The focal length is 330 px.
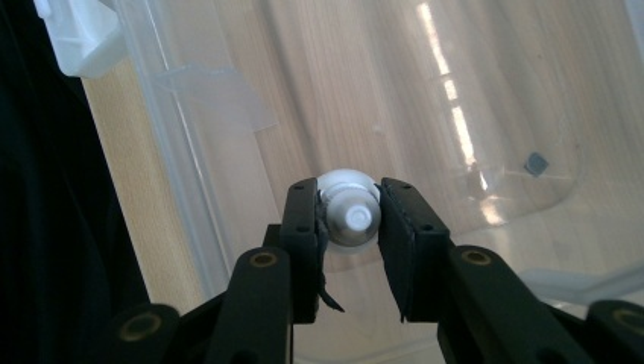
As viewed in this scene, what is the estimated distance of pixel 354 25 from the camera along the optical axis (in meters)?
0.186

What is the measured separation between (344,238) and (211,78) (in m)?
0.138

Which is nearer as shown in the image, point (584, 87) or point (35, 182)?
point (584, 87)

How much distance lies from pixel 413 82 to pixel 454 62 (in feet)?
0.084

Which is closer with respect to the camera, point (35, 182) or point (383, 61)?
point (383, 61)

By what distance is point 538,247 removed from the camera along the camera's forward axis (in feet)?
0.615

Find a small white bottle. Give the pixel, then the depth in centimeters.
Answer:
(348, 208), 9.6 centimeters

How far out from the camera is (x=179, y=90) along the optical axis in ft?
0.312

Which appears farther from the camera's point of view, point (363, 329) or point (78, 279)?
point (78, 279)

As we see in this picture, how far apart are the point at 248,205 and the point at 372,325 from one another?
10.0 centimetres

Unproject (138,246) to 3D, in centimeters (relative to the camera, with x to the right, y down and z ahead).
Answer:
(-10.7, 3.8, 19.3)

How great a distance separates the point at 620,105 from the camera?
18.5 cm

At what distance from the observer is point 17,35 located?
0.758 ft

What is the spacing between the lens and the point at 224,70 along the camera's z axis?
189 mm

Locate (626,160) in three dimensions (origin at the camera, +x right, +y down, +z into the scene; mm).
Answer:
(172, -13, 185)

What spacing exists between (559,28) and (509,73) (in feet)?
0.123

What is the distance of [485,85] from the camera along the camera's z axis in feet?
0.607

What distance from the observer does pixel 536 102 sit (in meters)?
0.185
